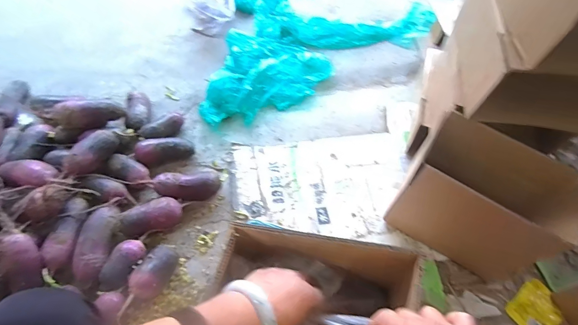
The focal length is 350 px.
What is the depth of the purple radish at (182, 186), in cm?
79.8
